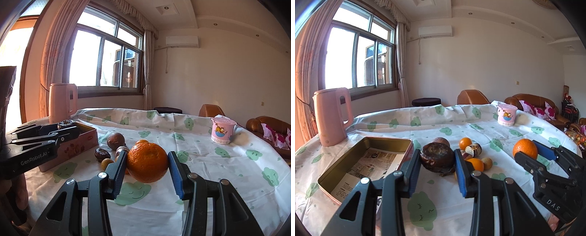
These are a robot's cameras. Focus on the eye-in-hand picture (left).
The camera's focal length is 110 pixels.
Operator: which of the large orange at (147,162) and the cloth at (102,178) does the camera see from farther away
Robot: The large orange.
Operator: Can you estimate how wide the large orange at (147,162) actually is?
Robot: 1.7 inches.
Operator: If I drew a straight line from the cartoon cup at (222,133) to the large orange at (147,162), how long would it be?
Robot: 13.9 inches.
